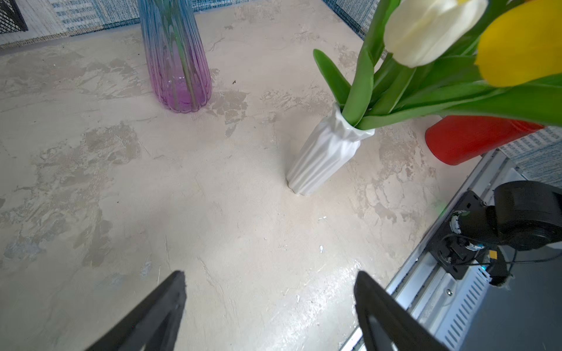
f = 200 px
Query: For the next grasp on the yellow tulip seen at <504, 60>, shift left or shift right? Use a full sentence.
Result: The yellow tulip seen at <504, 60> is positioned to the gripper's right.
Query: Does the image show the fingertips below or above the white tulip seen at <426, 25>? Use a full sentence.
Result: The fingertips appear below the white tulip seen at <426, 25> in the image.
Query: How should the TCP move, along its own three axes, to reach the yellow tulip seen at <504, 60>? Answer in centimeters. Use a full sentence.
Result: Using the gripper's own axes, the move from the fingertips to the yellow tulip seen at <504, 60> is 11.3 cm right, 8.9 cm up and 4.5 cm forward.
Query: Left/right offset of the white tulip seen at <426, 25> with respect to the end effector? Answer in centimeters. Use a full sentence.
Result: Relative to the jaws, the side-to-side position of the white tulip seen at <426, 25> is 7.7 cm right.
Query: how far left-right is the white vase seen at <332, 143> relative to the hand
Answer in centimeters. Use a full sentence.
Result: In the left-right direction, the white vase seen at <332, 143> is displaced from the claw by 7.1 cm right.
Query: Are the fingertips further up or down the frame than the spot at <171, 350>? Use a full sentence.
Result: The fingertips are further up in the frame.
